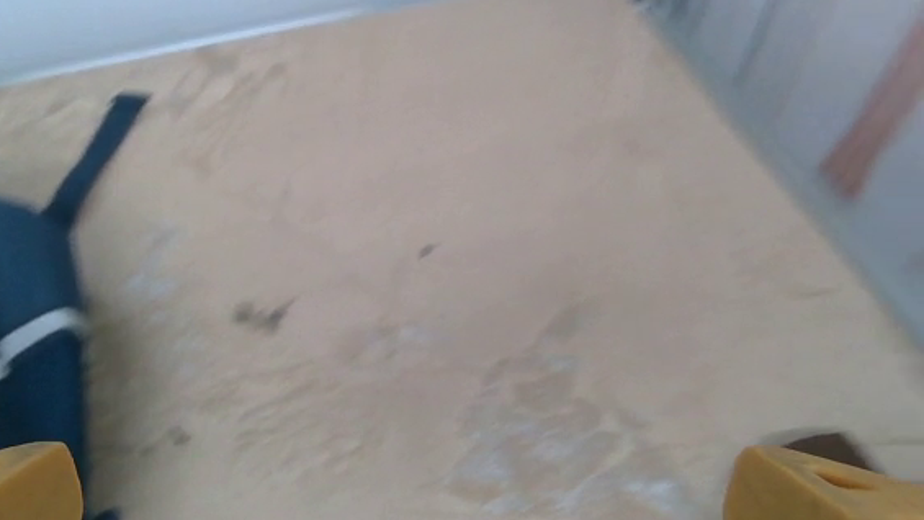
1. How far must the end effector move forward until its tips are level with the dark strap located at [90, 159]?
About 356 millimeters
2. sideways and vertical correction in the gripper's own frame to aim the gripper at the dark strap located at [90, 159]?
Left: 220 millimeters; down: 67 millimeters
